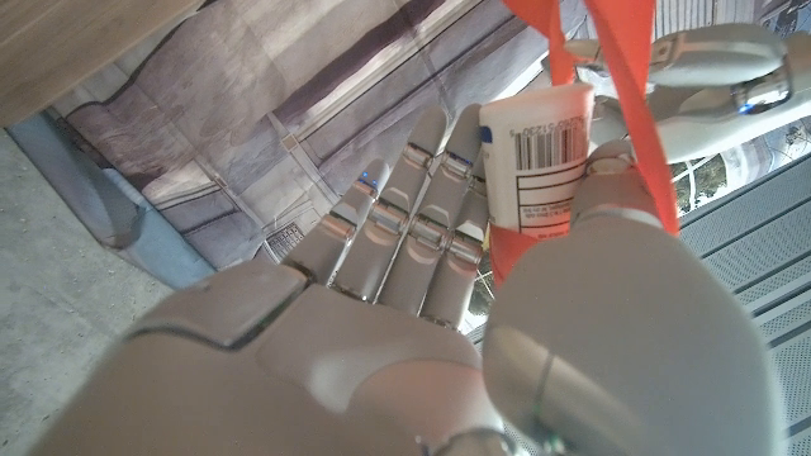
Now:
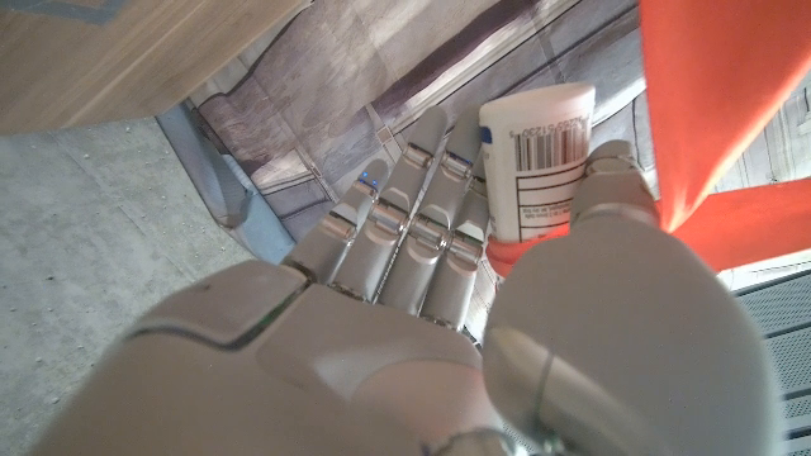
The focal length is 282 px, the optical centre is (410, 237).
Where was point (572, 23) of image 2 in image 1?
[446, 44]
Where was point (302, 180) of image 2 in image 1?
[205, 192]
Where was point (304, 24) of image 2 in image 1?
[191, 33]
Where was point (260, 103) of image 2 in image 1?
[148, 112]
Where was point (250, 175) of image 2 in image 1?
[141, 189]
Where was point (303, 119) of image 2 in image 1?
[200, 129]
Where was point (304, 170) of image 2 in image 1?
[207, 181]
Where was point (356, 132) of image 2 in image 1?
[260, 140]
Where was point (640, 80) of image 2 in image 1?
[504, 92]
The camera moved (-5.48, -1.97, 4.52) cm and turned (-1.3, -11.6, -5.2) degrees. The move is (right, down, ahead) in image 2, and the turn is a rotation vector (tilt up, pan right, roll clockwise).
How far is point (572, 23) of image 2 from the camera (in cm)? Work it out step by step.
Same point in image 1: (446, 44)
Lens distortion: small, but non-square pixels can throw off triangulation
Depth ≈ 43.9 cm
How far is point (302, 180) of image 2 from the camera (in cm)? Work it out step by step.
Same point in image 1: (205, 192)
Lens distortion: small
Corrected for the turn = (205, 192) rotated by (1.3, 11.6, 5.2) degrees = (286, 177)
Parallax in x = 286 - 302 = -16 px
Pixels from centre = 286 - 410 = -124 px
Depth = (focal length * move right - pixels from centre * move ahead) / parallax = (282 * (-5.48) - (-124) * 4.52) / (-16) = (-1545.36 - (-560.48)) / (-16) = -984.88 / (-16) = 61.6 cm
